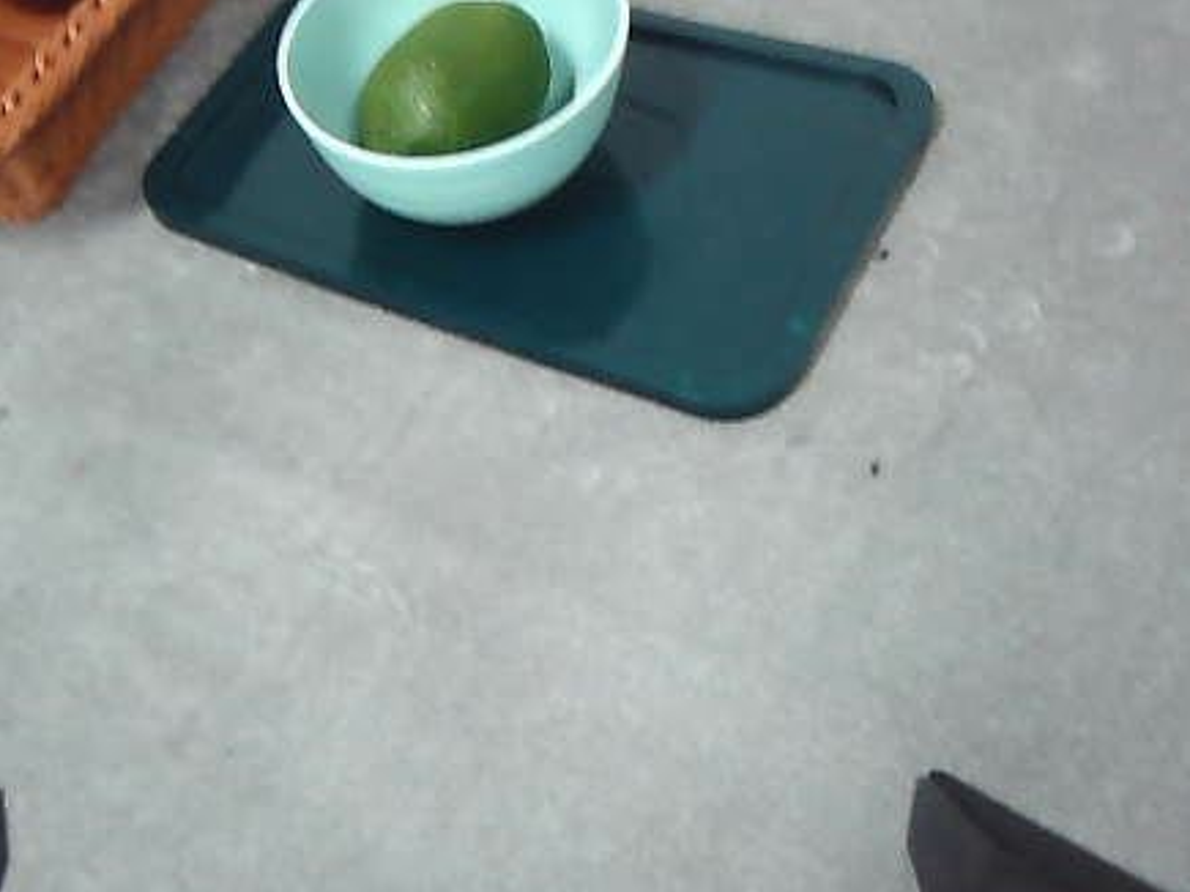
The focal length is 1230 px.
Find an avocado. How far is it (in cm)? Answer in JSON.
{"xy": [452, 80], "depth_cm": 41.3}
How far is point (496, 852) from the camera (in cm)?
33.8
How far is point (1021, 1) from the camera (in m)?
0.464
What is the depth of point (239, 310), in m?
0.452
